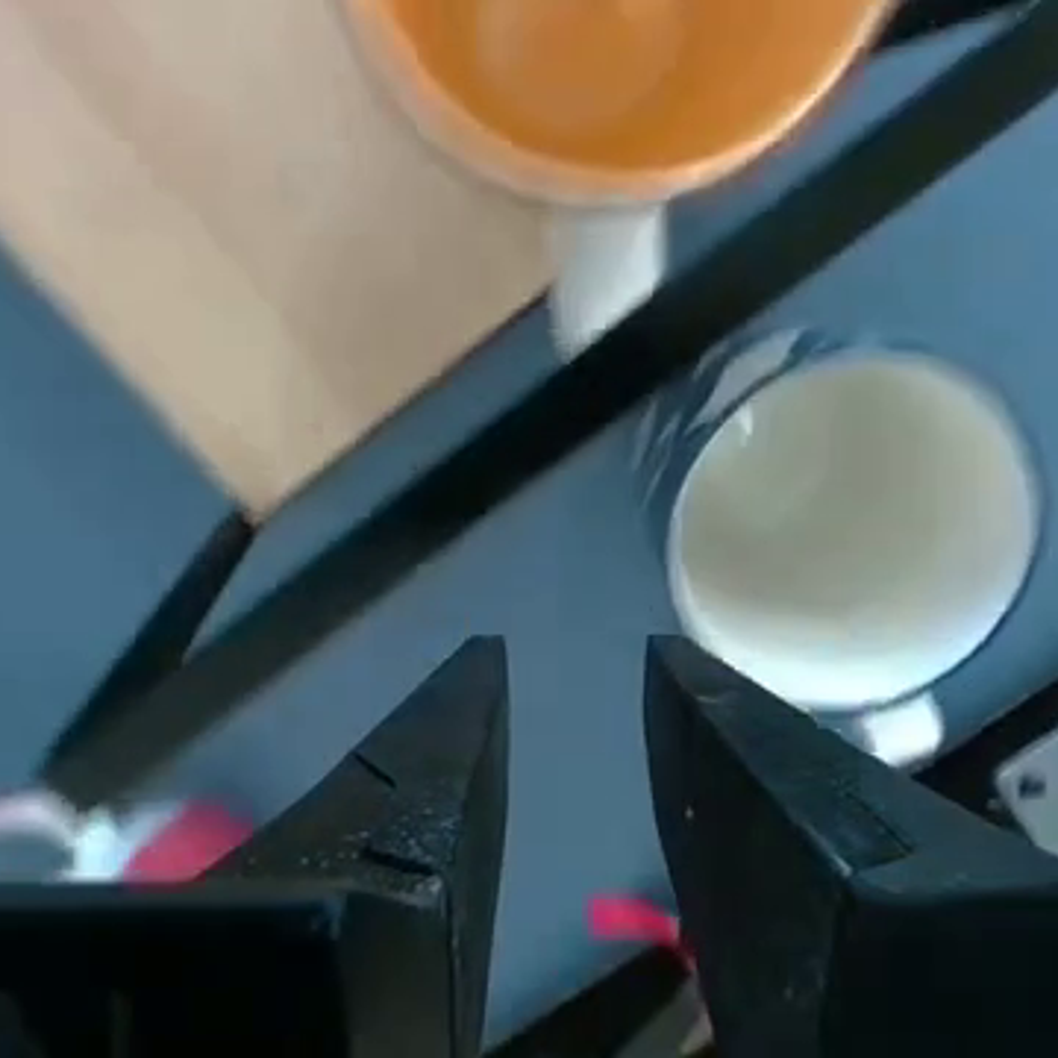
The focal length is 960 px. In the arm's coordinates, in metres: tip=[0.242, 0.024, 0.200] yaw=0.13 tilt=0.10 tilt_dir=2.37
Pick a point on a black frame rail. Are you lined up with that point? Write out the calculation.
Black frame rail: at (542, 442)
Where the gripper would land: (586, 408)
Error right in the picture ≈ -0.015 m
Error up in the picture ≈ -0.011 m
Picture right, in the arm's axes = (cos(yaw), sin(yaw)) = (cos(0.13), sin(0.13)) = (0.992, 0.130)
Picture up, in the arm's axes = (-sin(yaw), cos(yaw)) = (-0.130, 0.992)
Move = error right × picture right + error up × picture up = -0.015 × (0.992, 0.130) + (-0.011) × (-0.130, 0.992) = (-0.013, -0.013) m
Goal = tip + move = (0.242, 0.024) + (-0.013, -0.013) = (0.229, 0.011) m
Distance to move = √((-0.013)² + (-0.013)²) = 0.018 m
Lined up (within 0.02 m)? 0.018 < 0.02, so yes
